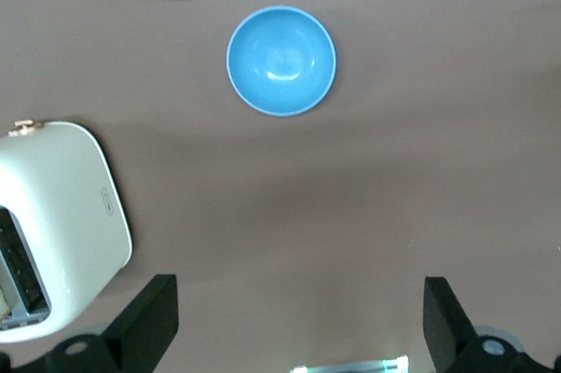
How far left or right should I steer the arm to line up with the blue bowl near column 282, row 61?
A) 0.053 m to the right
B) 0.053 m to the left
B
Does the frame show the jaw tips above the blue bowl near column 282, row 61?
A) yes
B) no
B
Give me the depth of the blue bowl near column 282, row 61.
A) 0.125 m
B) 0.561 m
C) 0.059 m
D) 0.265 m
B
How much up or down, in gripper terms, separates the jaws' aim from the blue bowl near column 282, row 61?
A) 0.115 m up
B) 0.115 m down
A
